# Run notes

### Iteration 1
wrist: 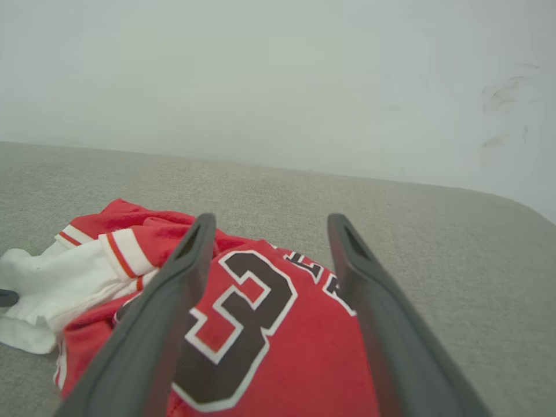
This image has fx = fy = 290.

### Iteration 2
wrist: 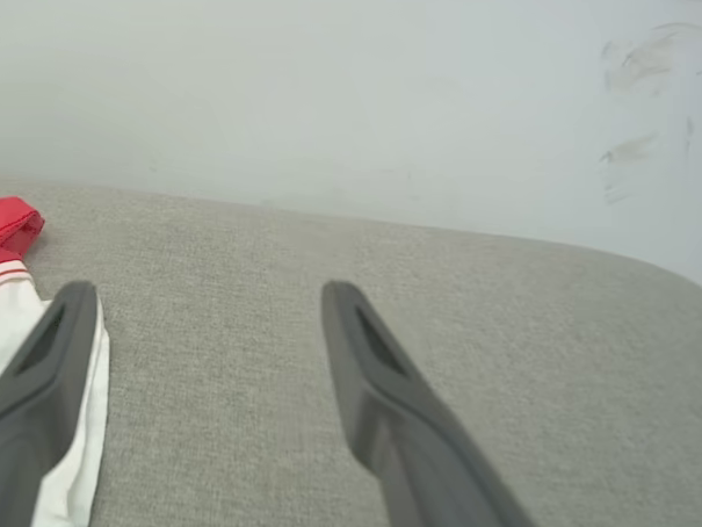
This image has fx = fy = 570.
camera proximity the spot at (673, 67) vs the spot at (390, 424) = the spot at (390, 424)
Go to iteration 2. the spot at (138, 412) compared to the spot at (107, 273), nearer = the spot at (138, 412)
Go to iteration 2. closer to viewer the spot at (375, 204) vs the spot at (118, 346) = the spot at (118, 346)
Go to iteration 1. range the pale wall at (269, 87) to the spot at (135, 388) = 57.1cm
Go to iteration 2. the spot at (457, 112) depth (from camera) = 61.0cm
